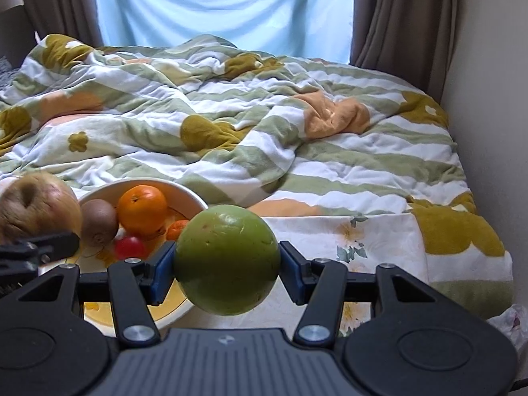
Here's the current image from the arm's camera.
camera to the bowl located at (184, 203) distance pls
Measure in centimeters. about 33.4 centimeters
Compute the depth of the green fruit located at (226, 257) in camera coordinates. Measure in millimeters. about 108 millimeters
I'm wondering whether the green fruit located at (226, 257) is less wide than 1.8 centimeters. nope
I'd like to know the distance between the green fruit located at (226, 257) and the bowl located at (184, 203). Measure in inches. about 9.1 inches
